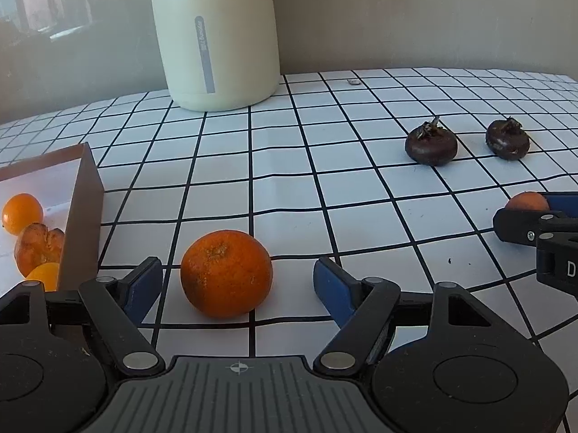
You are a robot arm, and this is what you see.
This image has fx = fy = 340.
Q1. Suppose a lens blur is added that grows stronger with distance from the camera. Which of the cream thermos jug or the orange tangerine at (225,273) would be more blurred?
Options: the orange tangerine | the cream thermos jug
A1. the cream thermos jug

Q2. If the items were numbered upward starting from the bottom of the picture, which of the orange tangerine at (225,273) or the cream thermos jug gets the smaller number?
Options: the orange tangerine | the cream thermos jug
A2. the orange tangerine

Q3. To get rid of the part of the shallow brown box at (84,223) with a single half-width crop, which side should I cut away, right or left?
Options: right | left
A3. left

